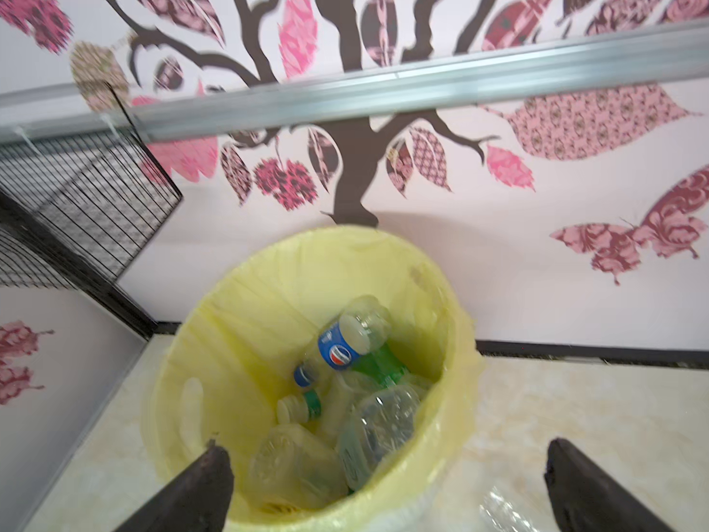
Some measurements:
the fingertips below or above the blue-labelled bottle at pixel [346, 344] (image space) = below
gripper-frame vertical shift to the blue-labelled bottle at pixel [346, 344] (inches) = down 6.6
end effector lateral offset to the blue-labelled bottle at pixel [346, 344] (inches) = left 1.9
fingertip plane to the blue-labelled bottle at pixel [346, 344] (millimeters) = 264
